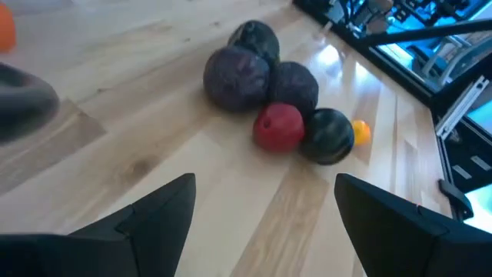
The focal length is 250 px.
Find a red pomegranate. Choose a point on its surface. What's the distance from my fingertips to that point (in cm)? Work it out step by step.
Where the fingertips would meet: at (270, 184), depth ≈ 11.0 cm
Red pomegranate: at (279, 125), depth ≈ 21.9 cm
Ahead = object depth − fingertip depth = 21.9 − 11.0 = 10.9 cm
Right of the fingertips ≈ 1.8 cm
Down from the fingertips ≈ -3.2 cm
Total distance = √(ahead² + right² + down²) = √(10.9² + 1.8² + (-3.2)²) = 11.5 cm
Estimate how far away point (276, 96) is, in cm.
25.7
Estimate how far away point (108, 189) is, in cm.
16.4
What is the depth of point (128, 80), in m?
0.225
